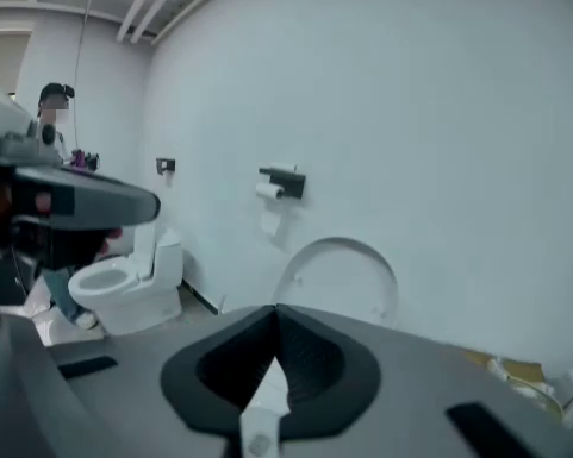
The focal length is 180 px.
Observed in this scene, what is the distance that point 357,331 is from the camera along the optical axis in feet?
0.245

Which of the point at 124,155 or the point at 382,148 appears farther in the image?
the point at 124,155

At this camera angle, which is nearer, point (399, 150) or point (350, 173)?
point (399, 150)

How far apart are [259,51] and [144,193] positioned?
3.247 feet

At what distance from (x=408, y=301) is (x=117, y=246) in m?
1.988

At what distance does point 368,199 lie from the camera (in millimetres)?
571

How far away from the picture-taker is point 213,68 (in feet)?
2.613

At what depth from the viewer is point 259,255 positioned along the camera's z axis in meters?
0.875

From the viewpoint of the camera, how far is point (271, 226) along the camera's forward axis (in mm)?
730

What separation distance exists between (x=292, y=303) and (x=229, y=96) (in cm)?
101.8

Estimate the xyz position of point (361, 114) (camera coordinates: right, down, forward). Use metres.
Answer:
(0.259, -0.380, 0.515)

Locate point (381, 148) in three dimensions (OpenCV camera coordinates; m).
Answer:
(0.312, -0.257, 0.512)

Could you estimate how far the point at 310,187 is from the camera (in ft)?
2.201

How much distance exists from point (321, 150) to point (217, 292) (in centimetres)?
108.0

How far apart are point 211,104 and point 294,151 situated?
66.3 cm

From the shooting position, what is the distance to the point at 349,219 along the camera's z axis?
0.618 m

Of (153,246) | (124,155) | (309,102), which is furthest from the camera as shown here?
(124,155)

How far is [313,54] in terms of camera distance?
52.3 cm

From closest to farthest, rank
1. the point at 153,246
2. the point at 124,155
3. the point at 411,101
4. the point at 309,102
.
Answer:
the point at 411,101, the point at 309,102, the point at 153,246, the point at 124,155

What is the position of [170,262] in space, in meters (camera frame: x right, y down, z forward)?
(-0.696, 0.213, 0.963)

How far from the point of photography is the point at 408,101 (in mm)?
429

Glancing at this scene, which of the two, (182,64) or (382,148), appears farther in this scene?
(182,64)

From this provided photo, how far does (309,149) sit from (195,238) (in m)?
0.969
